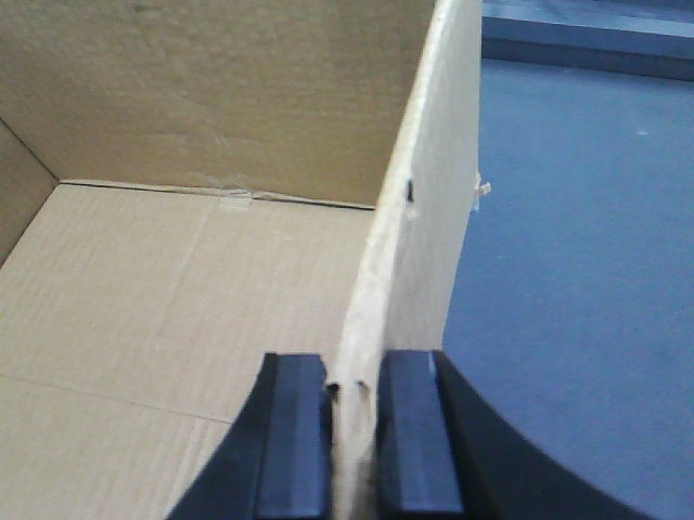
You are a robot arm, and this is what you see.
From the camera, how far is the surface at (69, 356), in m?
approx. 0.317 m
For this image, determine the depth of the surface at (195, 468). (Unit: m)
approx. 0.266 m
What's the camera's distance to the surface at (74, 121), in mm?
approx. 350 mm
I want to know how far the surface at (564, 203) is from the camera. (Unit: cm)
approx. 67.0 cm
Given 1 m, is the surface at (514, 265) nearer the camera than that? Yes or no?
yes
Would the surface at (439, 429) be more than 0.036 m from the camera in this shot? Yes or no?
yes
